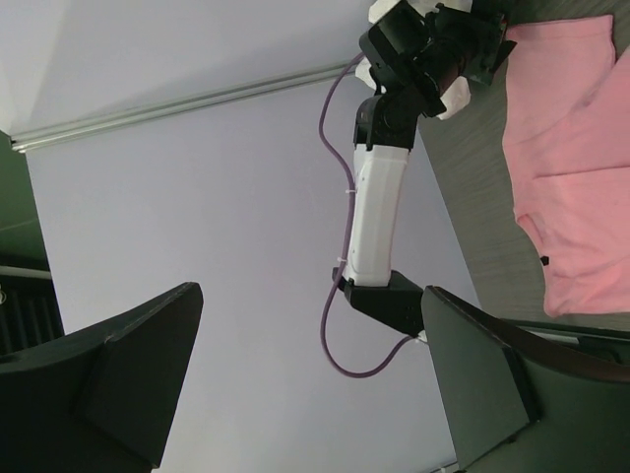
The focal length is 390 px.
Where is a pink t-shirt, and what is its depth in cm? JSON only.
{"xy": [567, 130], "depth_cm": 53.8}
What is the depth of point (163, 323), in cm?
11.3
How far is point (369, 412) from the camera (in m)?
0.894
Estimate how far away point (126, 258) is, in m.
0.859
